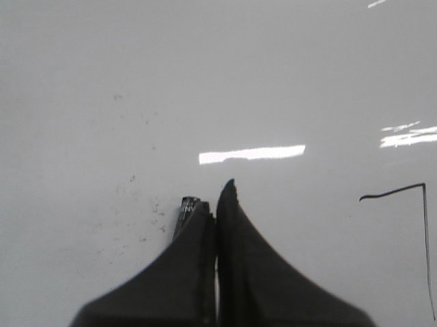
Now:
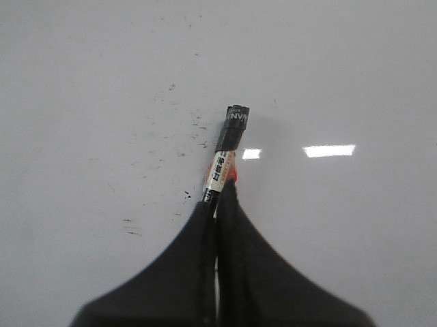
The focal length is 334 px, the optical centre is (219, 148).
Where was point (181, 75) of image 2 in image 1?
[140, 168]
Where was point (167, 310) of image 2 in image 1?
on the gripper
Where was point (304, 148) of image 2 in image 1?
hidden
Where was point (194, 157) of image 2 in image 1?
[155, 240]
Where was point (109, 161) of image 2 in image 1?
[77, 249]
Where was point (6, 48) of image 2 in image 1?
out of view
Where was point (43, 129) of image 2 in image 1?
[12, 224]
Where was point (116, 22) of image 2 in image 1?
[78, 123]
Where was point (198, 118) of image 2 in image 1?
[157, 206]
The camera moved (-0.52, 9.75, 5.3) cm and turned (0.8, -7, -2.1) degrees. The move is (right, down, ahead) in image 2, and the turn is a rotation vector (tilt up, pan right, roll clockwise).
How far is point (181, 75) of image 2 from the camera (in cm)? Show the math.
Match in image 1: (140, 168)
Lens distortion: small
Without the rotation = (140, 168) rotated by (-0.8, 7, 2.1) degrees = (181, 170)
Disparity in y = 170 - 75 = 95 px
Pixels from centre = 170 - 148 = 22 px
Depth = (focal length * move down - pixels from centre * move ahead) / disparity = (334 * 9.75 - 22 * 5.3) / 95 = (3256.5 - 116.6) / 95 = 3139.9 / 95 = 33.1 cm
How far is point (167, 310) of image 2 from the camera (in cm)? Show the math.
Match in image 1: it moves with the camera, so can't triangulate
Depth by eye ~ 5.7 cm
